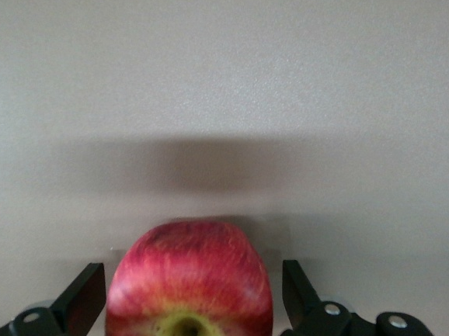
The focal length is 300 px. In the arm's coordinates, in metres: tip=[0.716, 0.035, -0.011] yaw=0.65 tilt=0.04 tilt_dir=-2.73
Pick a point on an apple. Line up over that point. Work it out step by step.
Apple: pixel (192, 279)
Going straight down, the gripper lands at: (195, 268)
Offset right in the picture ~ 0.006 m
Offset up in the picture ~ 0.024 m (measured in the arm's xy plane; from this camera angle, the point appears below the landing spot)
Picture right, in the arm's axes = (cos(yaw), sin(yaw)) = (cos(0.65), sin(0.65)) = (0.796, 0.605)
Picture up, in the arm's axes = (-sin(yaw), cos(yaw)) = (-0.605, 0.796)
Move = offset right * picture right + offset up * picture up = 0.006 * (0.796, 0.605) + 0.024 * (-0.605, 0.796) = (-0.010, 0.023) m
New position = tip + move = (0.716, 0.035) + (-0.010, 0.023) = (0.706, 0.058) m
Distance to move = sqrt((-0.010)**2 + 0.023**2) = 0.025 m
Lined up already (within 0.02 m)? 0.025 >= 0.02, so no
